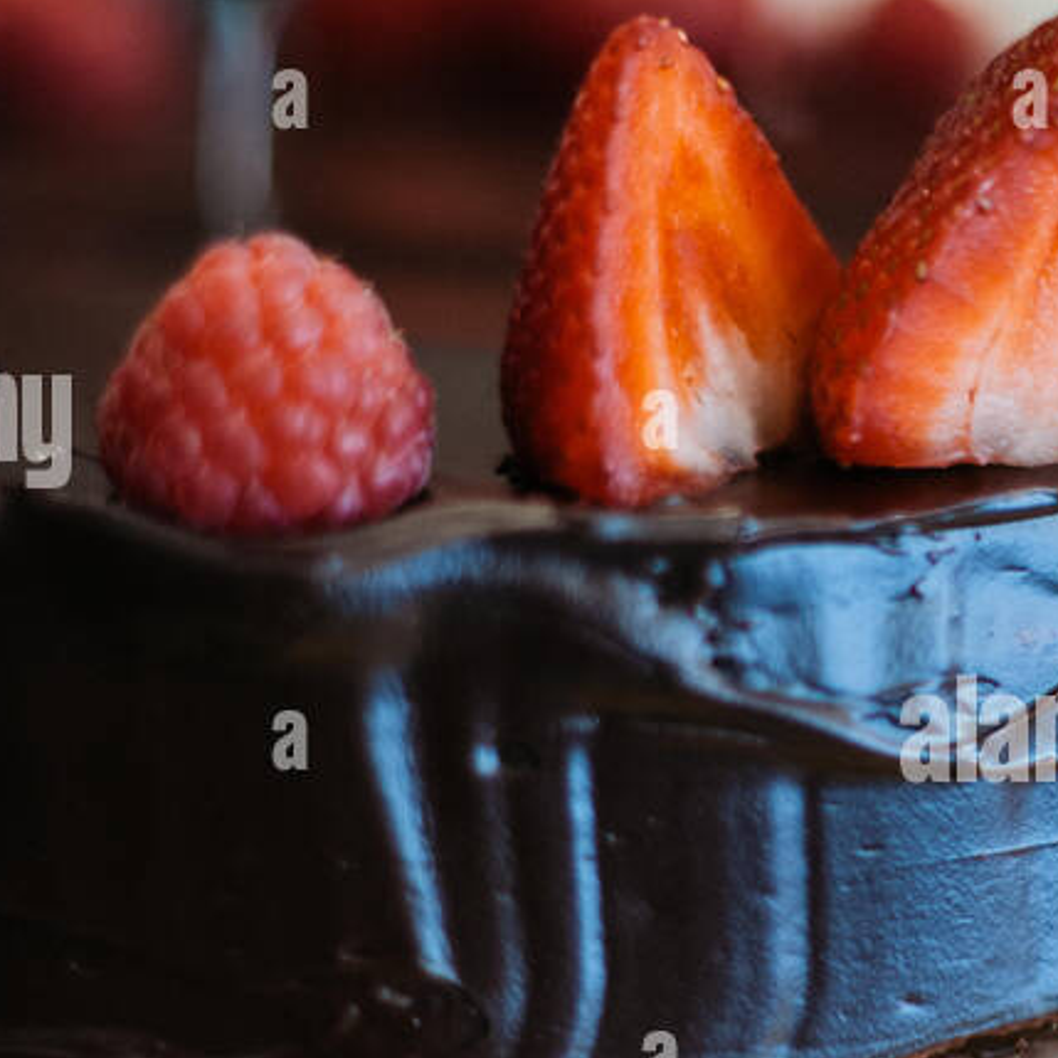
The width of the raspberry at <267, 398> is 20 mm.
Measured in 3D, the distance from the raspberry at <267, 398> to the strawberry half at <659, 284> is 26 mm.
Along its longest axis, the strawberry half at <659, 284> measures 30 mm.
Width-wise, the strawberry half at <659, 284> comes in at 19 mm.
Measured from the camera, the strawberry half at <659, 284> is 314 mm away.
